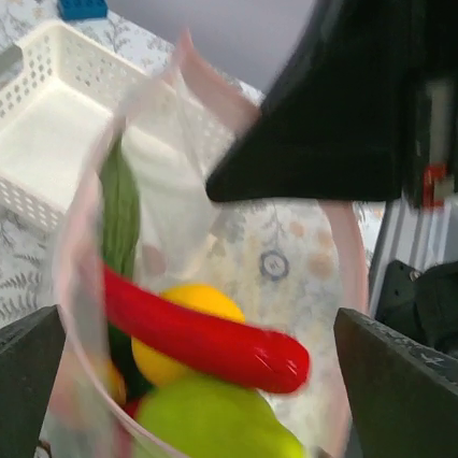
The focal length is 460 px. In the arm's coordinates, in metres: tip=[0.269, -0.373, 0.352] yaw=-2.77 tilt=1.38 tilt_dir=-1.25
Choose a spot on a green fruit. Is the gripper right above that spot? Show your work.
Green fruit: at (213, 417)
Where the gripper would land: (108, 443)
Gap right in the picture ~ 0.022 m
Gap up in the picture ~ -0.020 m (measured parallel to the ground, though from here the point appears above the landing spot)
Picture right, in the arm's axes = (cos(yaw), sin(yaw)) = (cos(-2.77), sin(-2.77)) = (-0.932, -0.363)
Picture up, in the arm's axes = (-sin(yaw), cos(yaw)) = (0.363, -0.932)
Move = gap right * picture right + gap up * picture up = 0.022 * (-0.932, -0.363) + (-0.020) * (0.363, -0.932) = (-0.028, 0.011) m
Target = tip + move = (0.269, -0.373) + (-0.028, 0.011) = (0.241, -0.362) m
Distance to move = sqrt((-0.028)**2 + 0.011**2) = 0.030 m
Lined up (within 0.02 m)? 0.030 >= 0.02, so no
